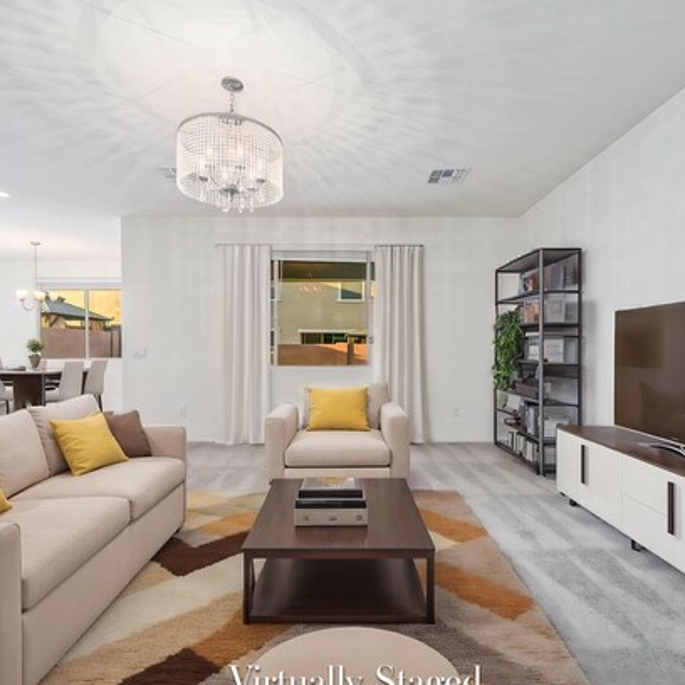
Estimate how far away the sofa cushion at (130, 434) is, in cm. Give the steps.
Endpoints: (104, 413), (151, 455)
Physical size ≈ 39.2 cm
Size in pixels = √((151 − 104)² + (455 − 413)²) = 63 px
Focal length ≈ 470 px
Distance = focal length × physical size ÷ size in pixels = 470 × 39.2 ÷ 63 = 292.4 cm
